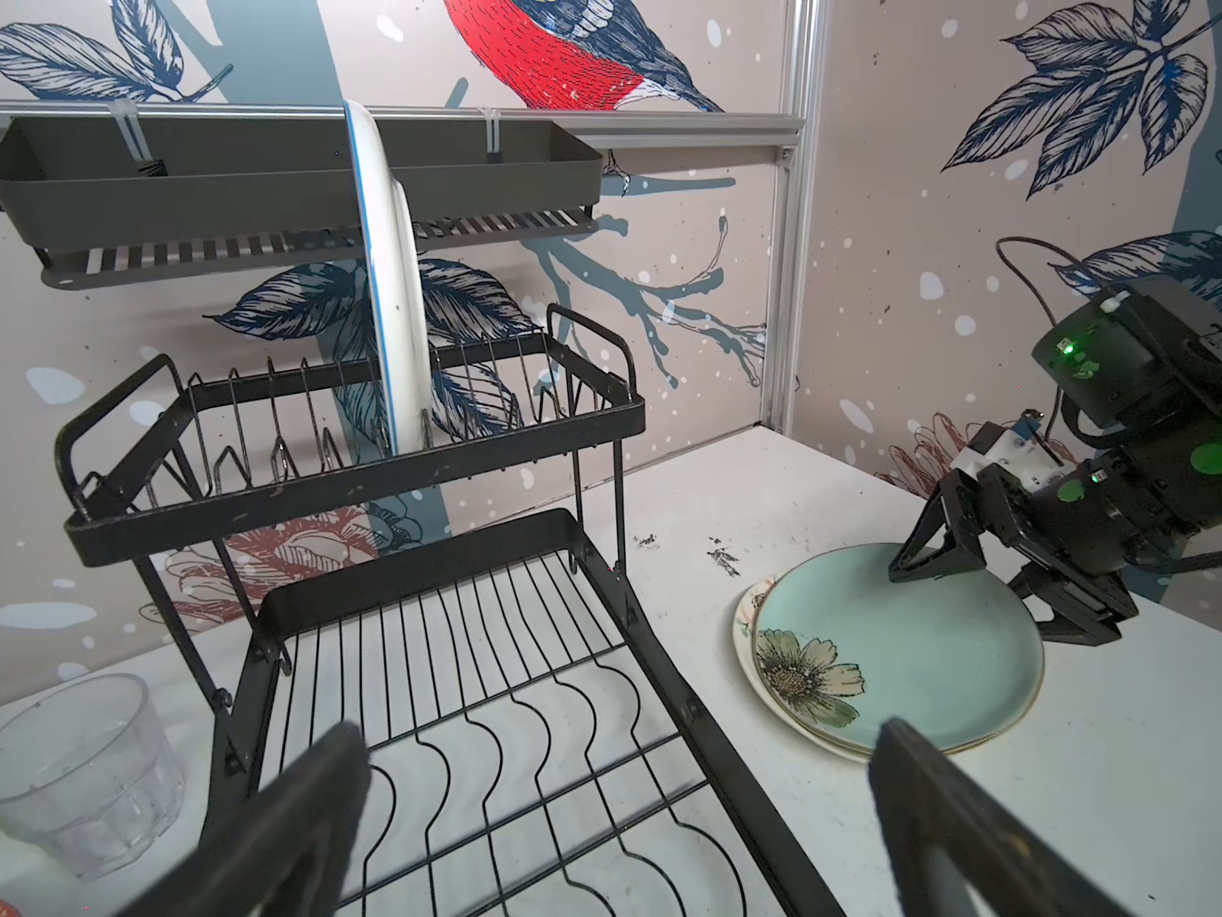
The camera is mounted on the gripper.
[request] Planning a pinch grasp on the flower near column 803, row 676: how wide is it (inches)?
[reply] Around 3.2 in.
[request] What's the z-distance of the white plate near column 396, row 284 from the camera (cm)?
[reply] Around 22.7 cm.
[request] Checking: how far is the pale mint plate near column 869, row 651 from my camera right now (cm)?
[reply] Around 43.1 cm.
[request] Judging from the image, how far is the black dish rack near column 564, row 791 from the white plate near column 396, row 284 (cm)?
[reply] Around 31.1 cm.
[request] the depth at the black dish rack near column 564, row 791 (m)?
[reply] Around 0.344 m.
